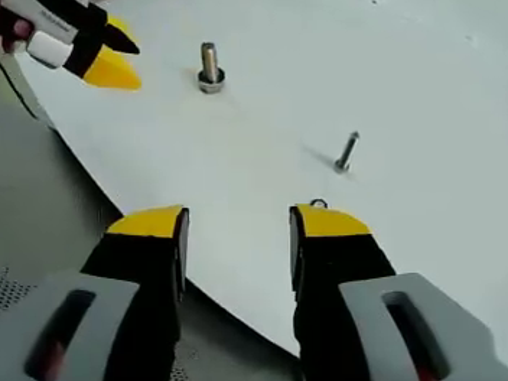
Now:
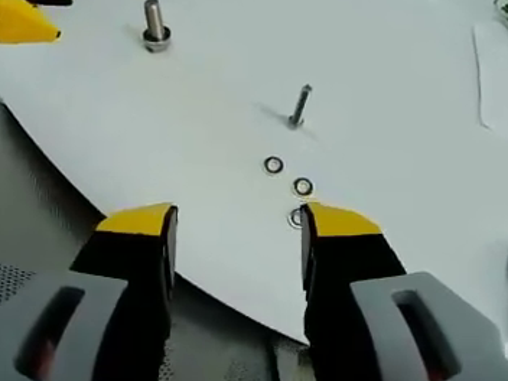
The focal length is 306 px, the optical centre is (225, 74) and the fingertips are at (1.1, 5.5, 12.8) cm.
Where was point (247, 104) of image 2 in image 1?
[294, 147]
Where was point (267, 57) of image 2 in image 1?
[316, 101]
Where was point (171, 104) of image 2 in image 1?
[223, 145]
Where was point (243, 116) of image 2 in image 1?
[289, 159]
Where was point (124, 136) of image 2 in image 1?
[176, 173]
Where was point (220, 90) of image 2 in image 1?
[270, 133]
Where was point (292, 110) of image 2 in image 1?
[339, 155]
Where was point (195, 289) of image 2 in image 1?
[219, 308]
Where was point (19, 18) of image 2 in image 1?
[112, 67]
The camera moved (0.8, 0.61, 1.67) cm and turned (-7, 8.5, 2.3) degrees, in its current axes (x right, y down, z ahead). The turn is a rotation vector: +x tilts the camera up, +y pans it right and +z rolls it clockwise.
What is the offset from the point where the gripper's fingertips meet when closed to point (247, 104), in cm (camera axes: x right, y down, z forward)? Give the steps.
Same point in image 1: (294, 147)
Lens distortion: small
Corrected for the turn = (294, 147) rotated by (7, -8.5, -2.3) degrees = (249, 105)
Shift in x = 249 - 247 = 2 px, too small to triangulate
Depth ≈ 32.7 cm
Right of the camera = (x - centre x) × depth / focal length = (247 - 225) × 32.7 / 306 = 2.4 cm
Down from the camera = (y - centre y) × depth / focal length = (104 - 74) × 32.7 / 306 = 3.2 cm
Offset = (right, down, depth) - fingertips = (2.4, 3.2, 32.7) - (1.1, 5.5, 12.8) = (1.3, -2.3, 19.9) cm
Between the fingers? no
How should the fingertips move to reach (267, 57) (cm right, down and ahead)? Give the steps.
Same point in image 1: (316, 101)
Lens distortion: small
Corrected for the turn = (316, 101) rotated by (7, -8.5, -2.3) degrees = (268, 61)
Shift in y = 61 - 57 = 4 px, too small to triangulate
Depth ≈ 37.6 cm
Right of the camera = (x - centre x) × depth / focal length = (267 - 225) × 37.6 / 306 = 5.2 cm
Down from the camera = (y - centre y) × depth / focal length = (57 - 74) × 37.6 / 306 = -2.1 cm
Offset = (right, down, depth) - fingertips = (5.2, -2.1, 37.6) - (1.1, 5.5, 12.8) = (4.1, -7.6, 24.8) cm
Between the fingers? no
